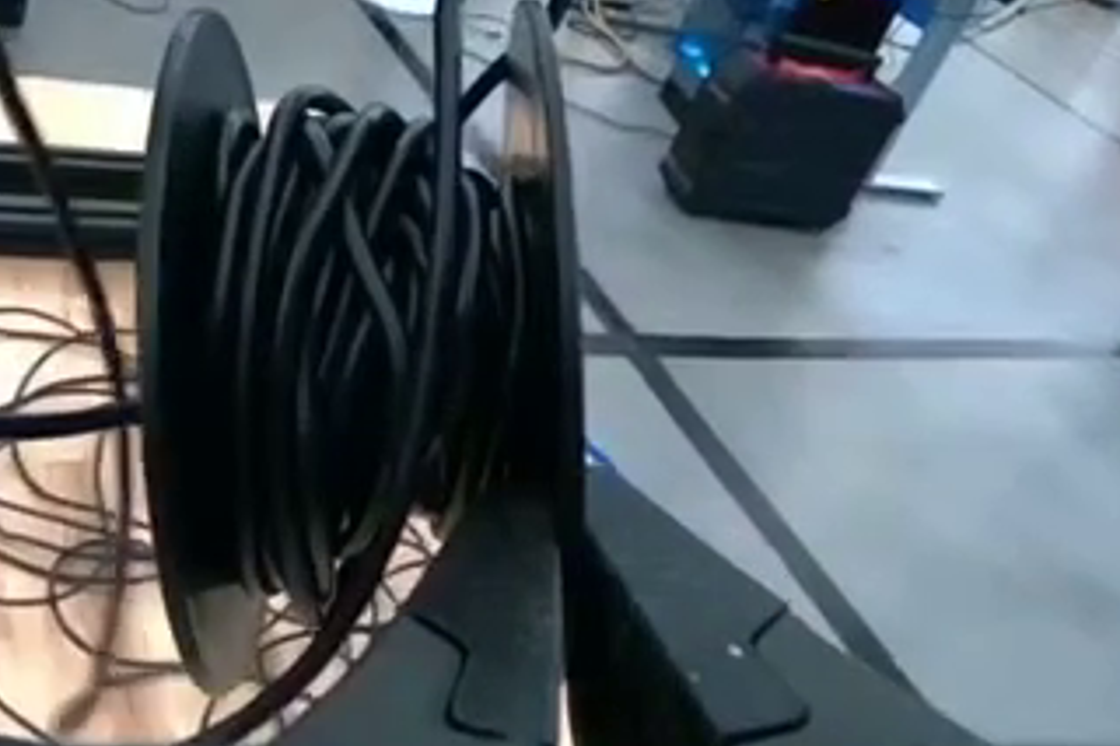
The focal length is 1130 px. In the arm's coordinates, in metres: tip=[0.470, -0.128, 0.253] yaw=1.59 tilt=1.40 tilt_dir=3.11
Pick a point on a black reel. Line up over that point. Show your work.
Black reel: at (348, 373)
Where the gripper would land: (557, 517)
Error right in the picture ≈ -0.022 m
Error up in the picture ≈ 0.009 m
Picture right, in the arm's axes = (cos(yaw), sin(yaw)) = (cos(1.59), sin(1.59)) = (-0.019, 1.000)
Picture up, in the arm's axes = (-sin(yaw), cos(yaw)) = (-1.000, -0.019)
Move = error right × picture right + error up × picture up = -0.022 × (-0.019, 1.000) + 0.009 × (-1.000, -0.019) = (-0.009, -0.022) m
Target = tip + move = (0.470, -0.128) + (-0.009, -0.022) = (0.461, -0.150) m
Length of the move = √((-0.009)² + (-0.022)²) = 0.024 m
Lined up to begin with (within 0.02 m)? 0.024 ≥ 0.02, so no
